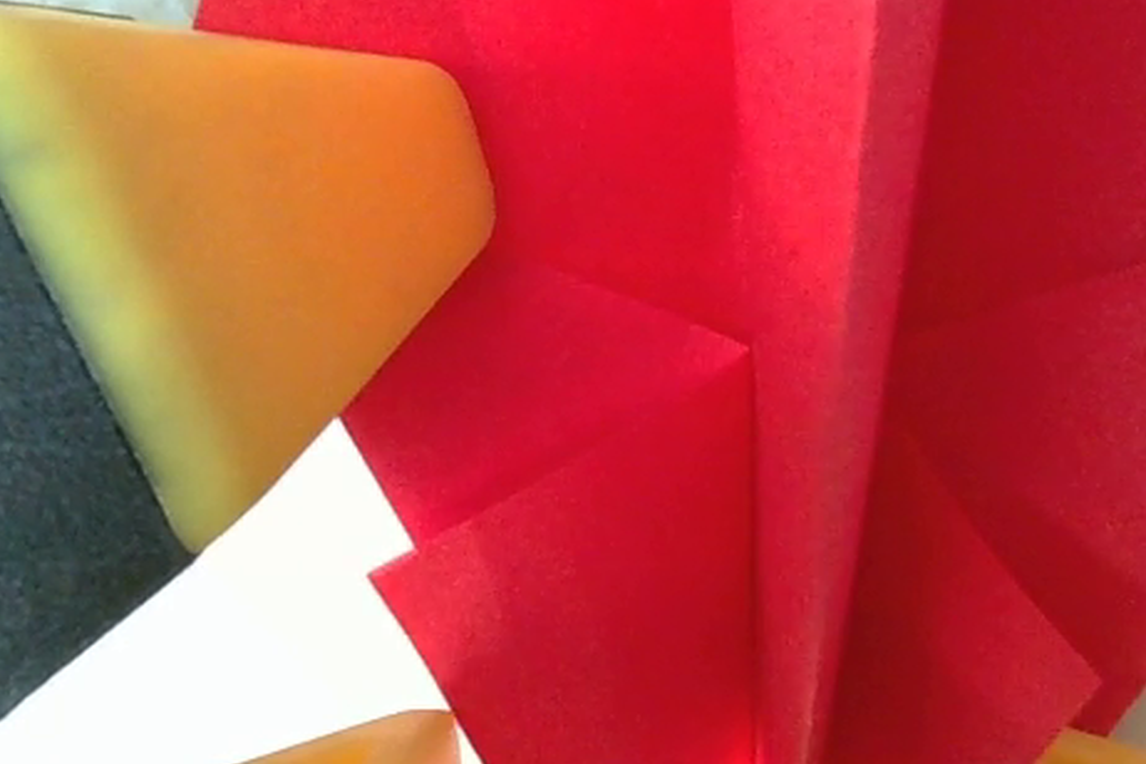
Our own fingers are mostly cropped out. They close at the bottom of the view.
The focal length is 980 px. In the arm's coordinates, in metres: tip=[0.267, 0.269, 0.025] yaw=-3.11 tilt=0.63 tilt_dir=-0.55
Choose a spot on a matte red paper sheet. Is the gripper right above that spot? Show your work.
Matte red paper sheet: pixel (993, 164)
Where the gripper would land: (707, 756)
Error right in the image ≈ 0.024 m
Error up in the image ≈ 0.055 m
Image right, in the arm's axes = (cos(yaw), sin(yaw)) = (cos(-3.11), sin(-3.11)) = (-1.000, -0.032)
Image up, in the arm's axes = (-sin(yaw), cos(yaw)) = (0.032, -1.000)
Move = error right · image right + error up · image up = 0.024 · (-1.000, -0.032) + 0.055 · (0.032, -1.000) = (-0.022, -0.056) m
Goal = tip + move = (0.267, 0.269) + (-0.022, -0.056) = (0.245, 0.213) m
Distance to move = √((-0.022)² + (-0.056)²) = 0.060 m
Lined up (within 0.02 m)? 0.060 ≥ 0.02, so no
